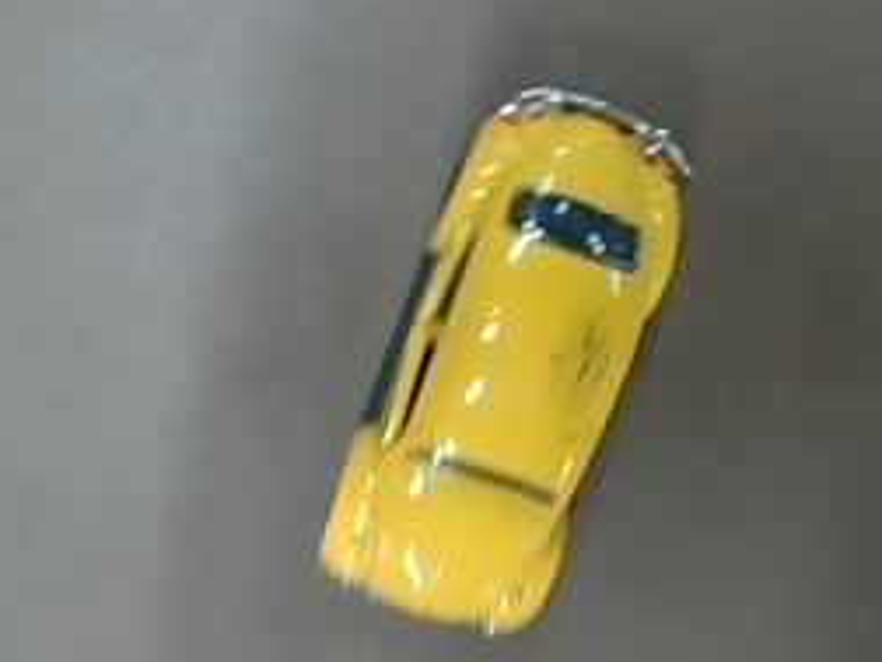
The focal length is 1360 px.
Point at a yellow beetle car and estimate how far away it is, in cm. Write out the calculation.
Position in the image: (544, 271)
Edge pixels: (402, 317), (614, 398)
Size in pixels = √((614 - 402)² + (398 - 317)²) = 227 px
Actual size ≈ 4.3 cm
Depth = focal length × actual size / size in pixels = 1360 × 4.3 / 227 = 25.8 cm
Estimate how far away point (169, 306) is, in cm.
27.4
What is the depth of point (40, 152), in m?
0.27
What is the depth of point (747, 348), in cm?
28.4
